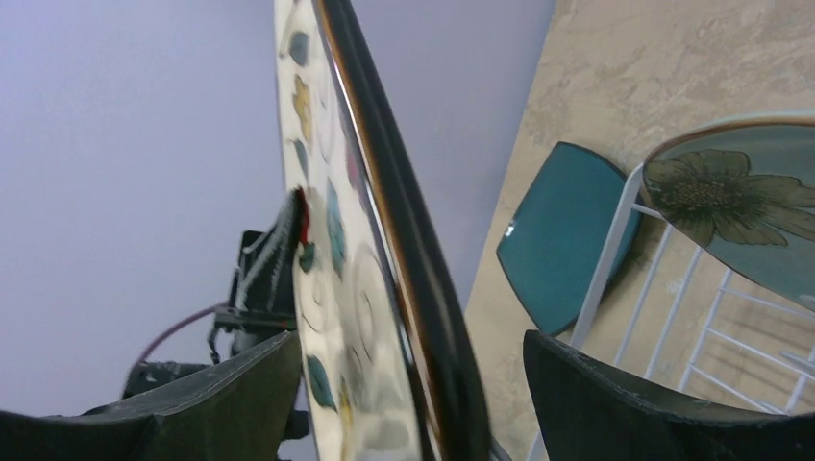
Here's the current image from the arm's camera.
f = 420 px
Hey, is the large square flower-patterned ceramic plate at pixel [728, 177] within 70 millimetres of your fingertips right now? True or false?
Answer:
false
